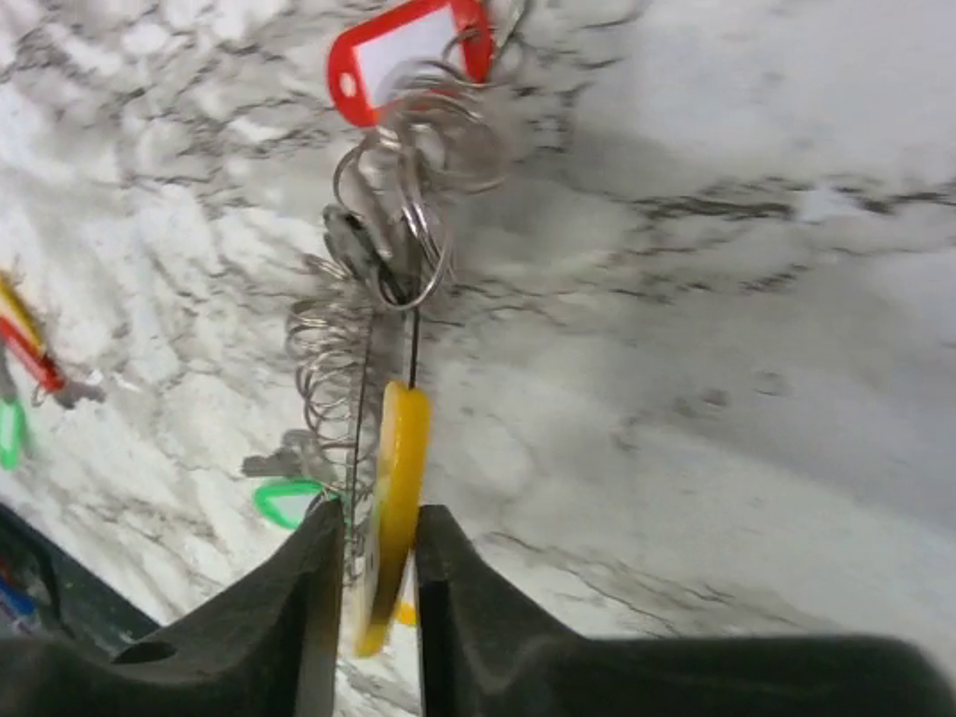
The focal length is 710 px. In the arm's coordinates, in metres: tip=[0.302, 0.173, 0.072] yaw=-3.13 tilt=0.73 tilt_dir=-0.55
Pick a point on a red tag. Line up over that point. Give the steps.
Red tag: pixel (405, 52)
Where the gripper would land: (512, 410)
Gap right in the image ≈ -0.032 m
Gap up in the image ≈ 0.085 m
Image right, in the arm's axes = (cos(yaw), sin(yaw)) = (cos(-3.13), sin(-3.13)) = (-1.000, -0.012)
Image up, in the arm's axes = (-sin(yaw), cos(yaw)) = (0.012, -1.000)
Move = gap right × image right + gap up × image up = -0.032 × (-1.000, -0.012) + 0.085 × (0.012, -1.000) = (0.033, -0.085) m
New position = tip + move = (0.302, 0.173) + (0.033, -0.085) = (0.335, 0.088) m
Distance to move = √(0.033² + (-0.085)²) = 0.091 m
Lined up before the move (within 0.02 m)? 0.091 ≥ 0.02, so no
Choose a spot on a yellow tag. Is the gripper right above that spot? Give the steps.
Yellow tag: pixel (402, 464)
Where the gripper would land: (512, 410)
Gap right in the image ≈ 0.010 m, ignoring height (the point only appears left of the landing spot because of the viewpoint)
Gap up in the image ≈ 0.019 m, ignoring height (the point only appears below the landing spot because of the viewpoint)
Image right, in the arm's axes = (cos(yaw), sin(yaw)) = (cos(-3.13), sin(-3.13)) = (-1.000, -0.012)
Image up, in the arm's axes = (-sin(yaw), cos(yaw)) = (0.012, -1.000)
Move = gap right × image right + gap up × image up = 0.010 × (-1.000, -0.012) + 0.019 × (0.012, -1.000) = (-0.010, -0.019) m
New position = tip + move = (0.302, 0.173) + (-0.010, -0.019) = (0.292, 0.154) m
Distance to move = √((-0.010)² + (-0.019)²) = 0.021 m
Lined up (within 0.02 m)? 0.021 ≥ 0.02, so no
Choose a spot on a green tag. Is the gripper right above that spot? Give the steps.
Green tag: pixel (284, 502)
Where the gripper would land: (512, 410)
Gap right in the image ≈ -0.096 m
Gap up in the image ≈ -0.072 m
Image right, in the arm's axes = (cos(yaw), sin(yaw)) = (cos(-3.13), sin(-3.13)) = (-1.000, -0.012)
Image up, in the arm's axes = (-sin(yaw), cos(yaw)) = (0.012, -1.000)
Move = gap right × image right + gap up × image up = -0.096 × (-1.000, -0.012) + (-0.072) × (0.012, -1.000) = (0.095, 0.073) m
New position = tip + move = (0.302, 0.173) + (0.095, 0.073) = (0.397, 0.246) m
Distance to move = √(0.095² + 0.073²) = 0.120 m
Lined up (within 0.02 m)? 0.120 ≥ 0.02, so no
